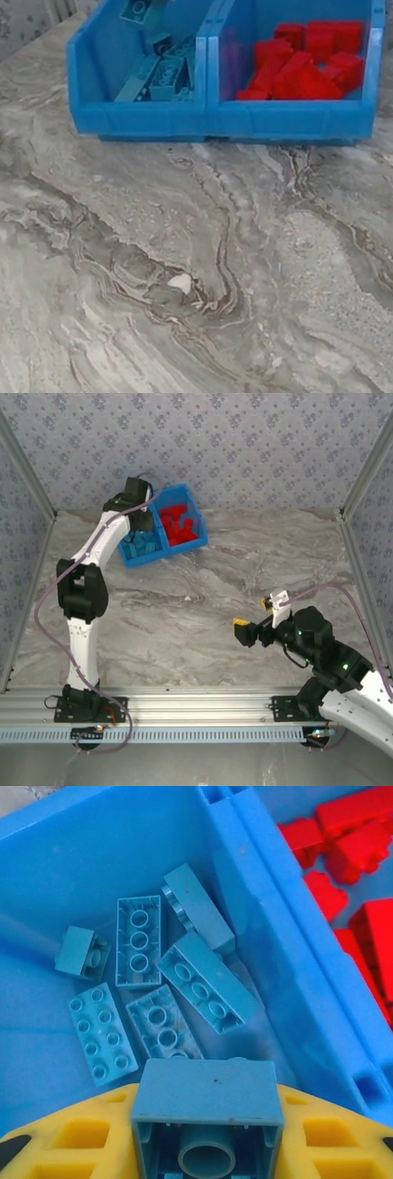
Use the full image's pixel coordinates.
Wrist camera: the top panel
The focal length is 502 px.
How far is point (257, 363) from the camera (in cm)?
35.4
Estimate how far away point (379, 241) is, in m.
0.40
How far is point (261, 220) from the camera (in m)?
0.45
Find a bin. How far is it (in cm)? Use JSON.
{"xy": [223, 121], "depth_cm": 49.1}
